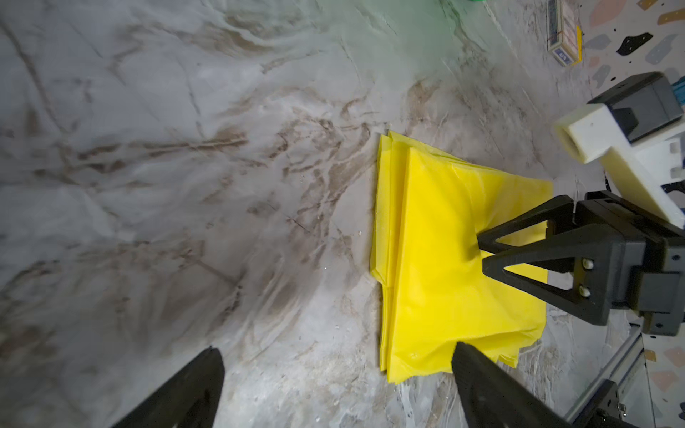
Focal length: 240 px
(1) Is point (147, 115) set back farther from the camera than point (599, 87)?
Solution: nope
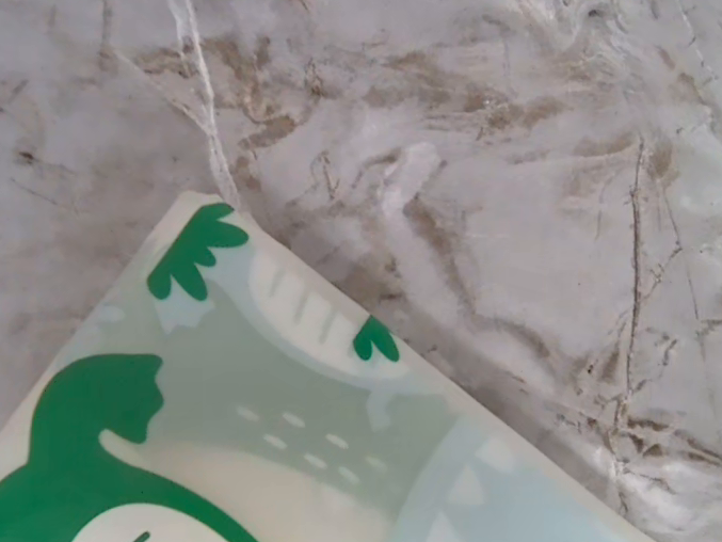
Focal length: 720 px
(2) Is point (227, 284) set back farther from the camera than point (390, 307)?
Solution: nope
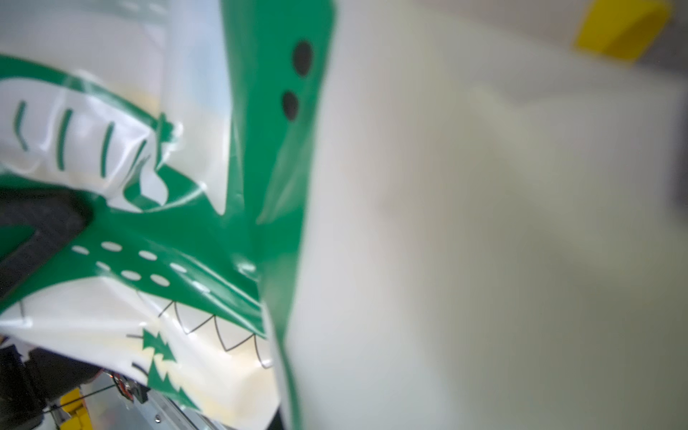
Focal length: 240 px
(3) Is point (223, 202) set back farther from the camera than point (128, 329)?
Solution: nope
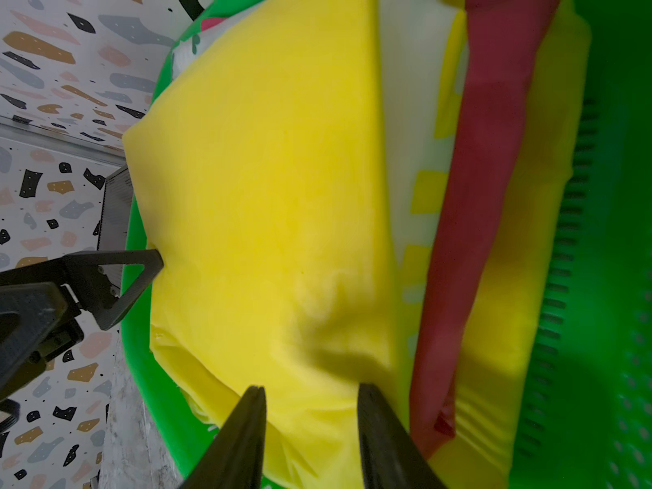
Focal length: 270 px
(4) Is point (17, 124) set back farther from the camera than point (269, 430)?
Solution: yep
